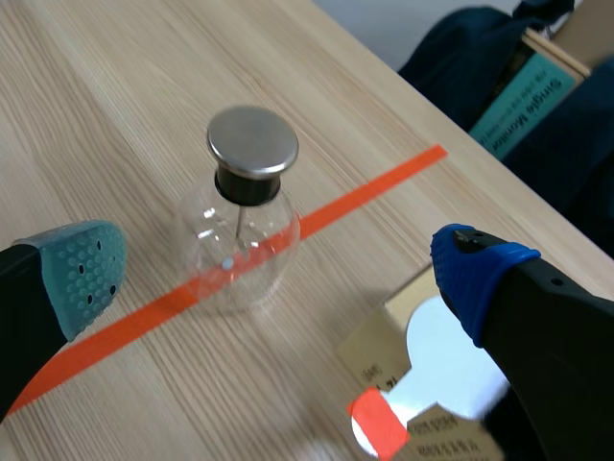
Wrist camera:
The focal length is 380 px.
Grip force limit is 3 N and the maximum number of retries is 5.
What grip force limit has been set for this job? The grip force limit is 3 N.
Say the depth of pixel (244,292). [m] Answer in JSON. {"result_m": 0.283}
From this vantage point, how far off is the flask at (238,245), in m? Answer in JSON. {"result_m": 0.247}
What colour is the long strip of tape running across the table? The long strip of tape is orange-red.
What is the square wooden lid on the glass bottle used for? The lid is round and metallic, not square wood.
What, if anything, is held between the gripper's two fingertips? Nothing; the fingertips are apart.
